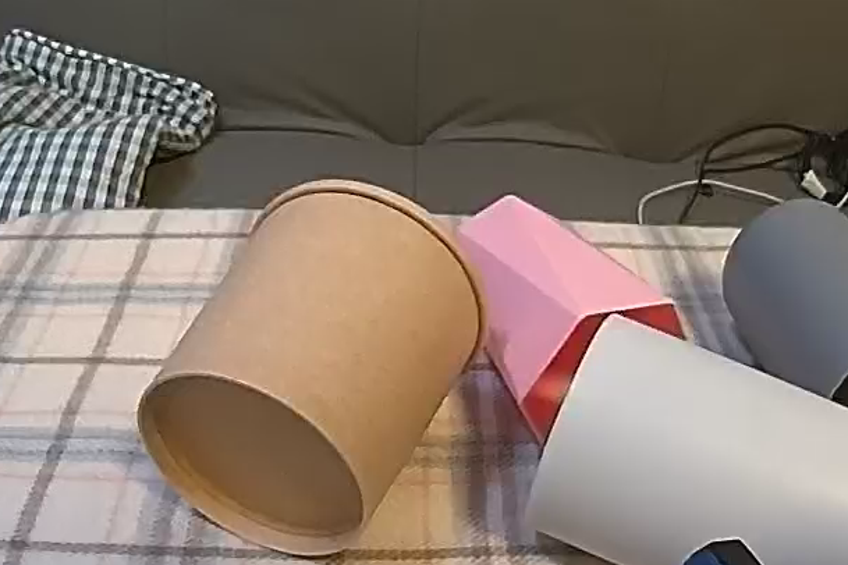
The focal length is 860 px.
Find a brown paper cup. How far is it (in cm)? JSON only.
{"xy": [318, 372], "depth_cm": 22.2}
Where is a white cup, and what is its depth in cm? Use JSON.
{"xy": [716, 469], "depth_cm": 21.0}
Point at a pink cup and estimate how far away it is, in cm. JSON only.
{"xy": [560, 305], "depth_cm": 26.9}
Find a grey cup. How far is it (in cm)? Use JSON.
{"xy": [827, 298], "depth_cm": 27.6}
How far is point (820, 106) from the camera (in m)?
0.91
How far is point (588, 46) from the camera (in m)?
0.91
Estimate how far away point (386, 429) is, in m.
0.23
